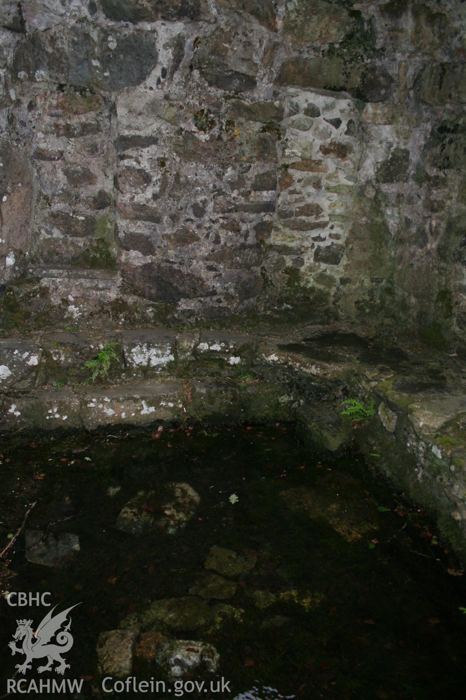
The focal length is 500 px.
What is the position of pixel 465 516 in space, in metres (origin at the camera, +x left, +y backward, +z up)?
(-1.35, -2.91, -0.97)

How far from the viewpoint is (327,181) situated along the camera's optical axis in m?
4.49

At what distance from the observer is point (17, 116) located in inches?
158

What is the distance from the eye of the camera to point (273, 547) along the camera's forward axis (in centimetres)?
304

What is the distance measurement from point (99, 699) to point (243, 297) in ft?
10.8

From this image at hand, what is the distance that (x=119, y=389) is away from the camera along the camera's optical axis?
14.0 feet

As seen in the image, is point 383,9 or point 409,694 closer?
point 409,694

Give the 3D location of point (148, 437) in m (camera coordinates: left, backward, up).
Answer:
(0.70, -4.16, -0.73)

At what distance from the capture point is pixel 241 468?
3795 mm

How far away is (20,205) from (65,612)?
317 cm

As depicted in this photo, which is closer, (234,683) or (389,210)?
(234,683)

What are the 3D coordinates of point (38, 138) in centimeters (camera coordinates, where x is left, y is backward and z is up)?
(158, -407, 172)

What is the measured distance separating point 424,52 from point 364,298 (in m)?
2.10

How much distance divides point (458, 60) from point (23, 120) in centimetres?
355

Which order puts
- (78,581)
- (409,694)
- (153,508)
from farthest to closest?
(153,508) → (78,581) → (409,694)

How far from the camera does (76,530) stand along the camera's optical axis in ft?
10.3

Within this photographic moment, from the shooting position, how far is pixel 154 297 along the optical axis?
454 centimetres

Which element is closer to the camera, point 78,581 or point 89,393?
point 78,581

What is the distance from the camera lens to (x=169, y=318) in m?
4.63

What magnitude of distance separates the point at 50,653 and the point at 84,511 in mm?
1031

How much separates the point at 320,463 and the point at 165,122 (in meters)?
2.99

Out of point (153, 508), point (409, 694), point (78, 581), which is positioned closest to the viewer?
point (409, 694)

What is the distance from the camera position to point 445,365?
13.4 ft
